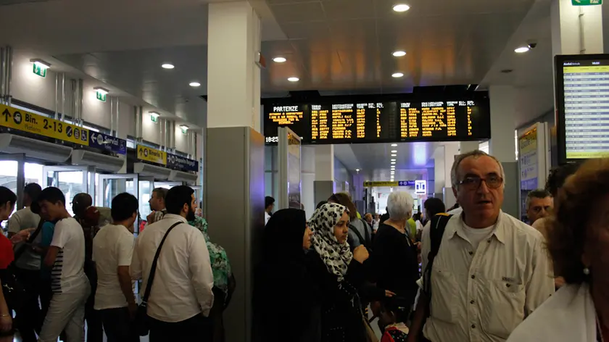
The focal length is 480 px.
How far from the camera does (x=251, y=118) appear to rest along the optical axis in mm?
4652

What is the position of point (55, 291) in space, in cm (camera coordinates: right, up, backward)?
(-204, -99, -394)

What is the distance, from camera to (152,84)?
815cm

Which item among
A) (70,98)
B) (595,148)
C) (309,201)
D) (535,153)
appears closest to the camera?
(595,148)

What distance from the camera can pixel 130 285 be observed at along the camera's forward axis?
378cm

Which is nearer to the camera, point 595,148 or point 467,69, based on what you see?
point 595,148

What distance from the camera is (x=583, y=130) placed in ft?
12.7

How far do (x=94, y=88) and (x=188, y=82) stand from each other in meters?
3.16

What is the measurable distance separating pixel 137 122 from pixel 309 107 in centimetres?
584

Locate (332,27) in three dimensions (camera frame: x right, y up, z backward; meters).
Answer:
(0.31, 1.58, -5.25)

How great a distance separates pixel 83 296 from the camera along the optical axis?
13.5 feet

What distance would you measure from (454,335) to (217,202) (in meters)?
2.78

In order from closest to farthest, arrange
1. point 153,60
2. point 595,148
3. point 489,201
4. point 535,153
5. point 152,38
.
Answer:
point 489,201, point 595,148, point 535,153, point 152,38, point 153,60

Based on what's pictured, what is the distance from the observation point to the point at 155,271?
10.2ft

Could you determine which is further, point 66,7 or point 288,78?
point 288,78

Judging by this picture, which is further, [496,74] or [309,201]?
[309,201]

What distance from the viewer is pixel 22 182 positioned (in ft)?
25.2

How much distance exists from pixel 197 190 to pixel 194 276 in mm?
11720

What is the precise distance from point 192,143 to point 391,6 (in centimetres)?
1132

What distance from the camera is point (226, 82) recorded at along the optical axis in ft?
14.9

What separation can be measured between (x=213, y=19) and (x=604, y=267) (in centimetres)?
426

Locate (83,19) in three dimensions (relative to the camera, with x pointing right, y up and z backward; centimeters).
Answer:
(-235, 161, -510)

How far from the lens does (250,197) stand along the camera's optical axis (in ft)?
14.2
